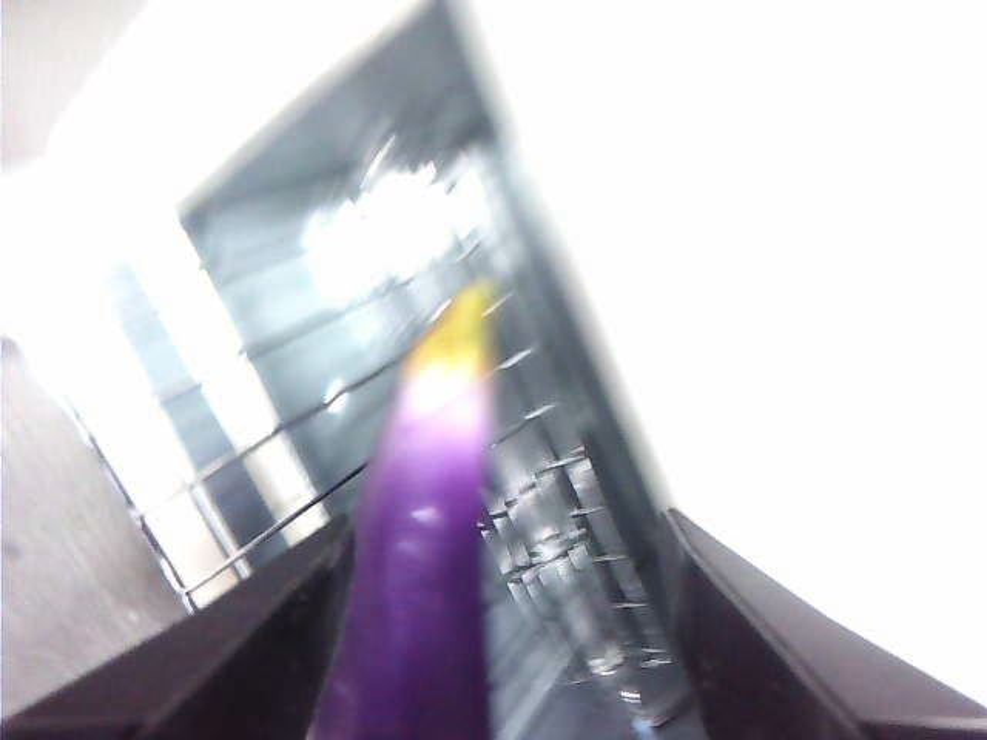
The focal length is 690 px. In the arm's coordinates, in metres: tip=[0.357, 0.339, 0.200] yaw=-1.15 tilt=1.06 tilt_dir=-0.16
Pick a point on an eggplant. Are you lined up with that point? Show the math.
Eggplant: at (414, 572)
Where the gripper would land, going straight down: (142, 610)
Offset right in the image ≈ 0.023 m
Offset up in the image ≈ 0.003 m
Image right, in the arm's axes = (cos(yaw), sin(yaw)) = (cos(-1.15), sin(-1.15)) = (0.408, -0.913)
Image up, in the arm's axes = (-sin(yaw), cos(yaw)) = (0.913, 0.408)
Move = offset right × image right + offset up × image up = 0.023 × (0.408, -0.913) + 0.003 × (0.913, 0.408) = (0.012, -0.020) m
Target = tip + move = (0.357, 0.339) + (0.012, -0.020) = (0.369, 0.319) m
Distance to move = √(0.012² + (-0.020)²) = 0.023 m
Lined up (within 0.02 m)? 0.023 ≥ 0.02, so no
